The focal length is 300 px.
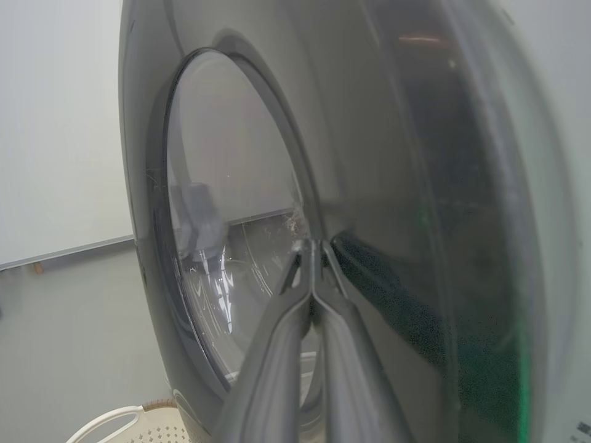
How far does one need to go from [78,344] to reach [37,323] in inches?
6.03

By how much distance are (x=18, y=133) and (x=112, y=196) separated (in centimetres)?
28.4

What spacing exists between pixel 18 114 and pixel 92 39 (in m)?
0.289

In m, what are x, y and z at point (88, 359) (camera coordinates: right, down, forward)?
(-0.494, 0.327, 0.682)

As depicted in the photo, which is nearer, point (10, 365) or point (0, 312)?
point (10, 365)

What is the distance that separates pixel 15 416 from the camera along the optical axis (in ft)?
1.729

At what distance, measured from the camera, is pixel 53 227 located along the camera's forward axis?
0.921m

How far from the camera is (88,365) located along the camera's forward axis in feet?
2.171

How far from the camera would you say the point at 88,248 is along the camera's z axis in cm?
100.9

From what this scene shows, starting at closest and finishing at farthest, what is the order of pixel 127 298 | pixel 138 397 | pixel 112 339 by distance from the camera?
1. pixel 138 397
2. pixel 112 339
3. pixel 127 298

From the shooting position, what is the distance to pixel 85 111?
0.892m

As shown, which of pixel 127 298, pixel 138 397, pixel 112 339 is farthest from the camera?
pixel 127 298

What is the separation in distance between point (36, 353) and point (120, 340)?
0.604 ft

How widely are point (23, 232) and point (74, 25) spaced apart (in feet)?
1.977

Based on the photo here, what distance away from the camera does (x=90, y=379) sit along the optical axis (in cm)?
62.8

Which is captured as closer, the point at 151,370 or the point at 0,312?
the point at 151,370

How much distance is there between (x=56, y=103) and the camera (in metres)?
0.848

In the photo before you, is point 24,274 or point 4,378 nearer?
point 4,378

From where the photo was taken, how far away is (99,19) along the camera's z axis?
2.801 feet

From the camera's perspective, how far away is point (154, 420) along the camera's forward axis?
0.409 metres

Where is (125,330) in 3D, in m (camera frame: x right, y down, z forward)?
(-0.455, 0.293, 0.781)

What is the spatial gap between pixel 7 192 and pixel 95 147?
0.874ft

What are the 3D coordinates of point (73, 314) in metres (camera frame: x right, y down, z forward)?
(-0.628, 0.261, 0.821)
